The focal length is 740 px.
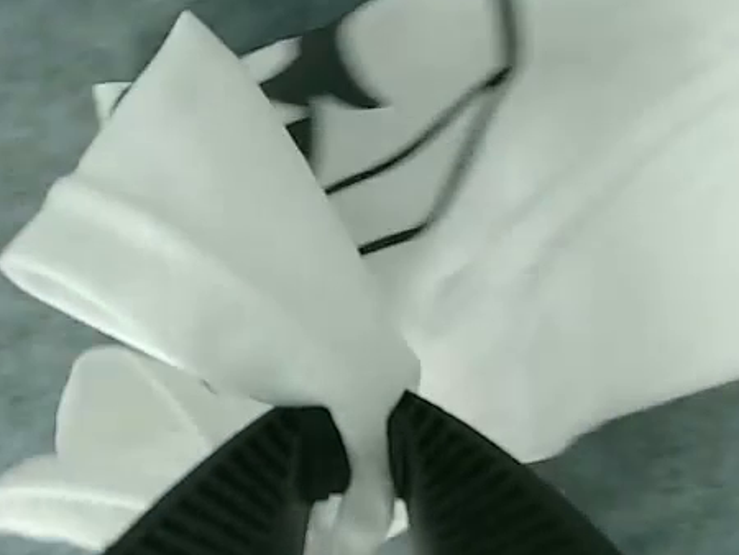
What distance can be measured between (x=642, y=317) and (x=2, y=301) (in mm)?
182

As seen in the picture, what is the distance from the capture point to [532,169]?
0.19m

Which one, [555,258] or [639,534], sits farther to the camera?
[639,534]

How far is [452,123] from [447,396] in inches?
2.89

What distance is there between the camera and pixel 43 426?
0.23 m

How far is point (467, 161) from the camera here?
0.19 m

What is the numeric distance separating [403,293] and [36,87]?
11.2 cm

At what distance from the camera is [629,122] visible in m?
0.18

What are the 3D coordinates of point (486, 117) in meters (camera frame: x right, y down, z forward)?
(0.029, -0.040, 0.183)

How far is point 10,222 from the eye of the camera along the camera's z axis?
21.3 cm

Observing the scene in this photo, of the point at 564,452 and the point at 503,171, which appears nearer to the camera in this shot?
the point at 503,171

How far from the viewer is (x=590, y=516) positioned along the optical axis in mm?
233

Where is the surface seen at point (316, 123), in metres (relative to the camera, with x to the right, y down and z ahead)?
(-0.013, -0.038, 0.186)

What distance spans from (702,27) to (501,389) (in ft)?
0.35

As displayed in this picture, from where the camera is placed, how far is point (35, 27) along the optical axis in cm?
19.8

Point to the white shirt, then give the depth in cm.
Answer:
(621,209), 18.8 cm

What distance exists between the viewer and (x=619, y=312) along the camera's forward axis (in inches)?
7.83

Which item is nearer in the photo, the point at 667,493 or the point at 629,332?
the point at 629,332
